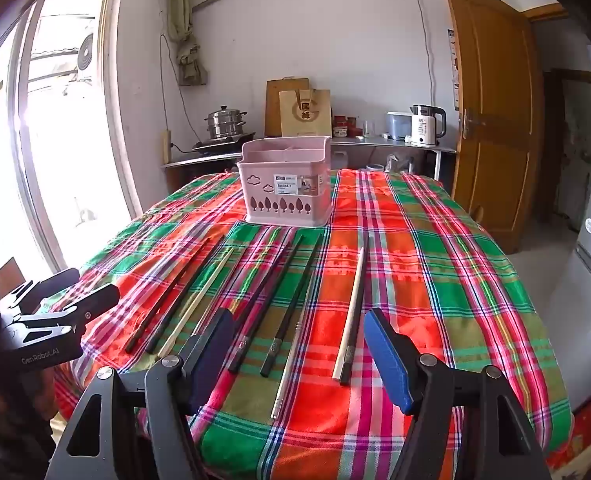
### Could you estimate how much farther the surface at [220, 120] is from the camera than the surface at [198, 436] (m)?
1.27 meters

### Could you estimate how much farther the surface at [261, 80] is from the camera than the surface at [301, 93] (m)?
0.23 meters

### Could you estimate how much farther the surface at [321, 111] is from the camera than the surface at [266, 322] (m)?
1.09 meters

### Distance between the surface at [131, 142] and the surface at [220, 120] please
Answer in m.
0.60 meters

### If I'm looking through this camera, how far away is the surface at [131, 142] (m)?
1.14 meters

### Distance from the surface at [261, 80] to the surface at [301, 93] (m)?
0.48 meters

